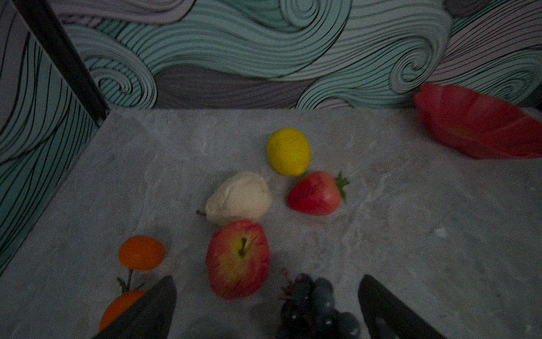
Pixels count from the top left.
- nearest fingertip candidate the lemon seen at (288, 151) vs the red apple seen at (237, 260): The red apple
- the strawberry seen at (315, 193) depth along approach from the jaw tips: 152 millimeters
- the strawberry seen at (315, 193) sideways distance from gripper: Right 63 millimeters
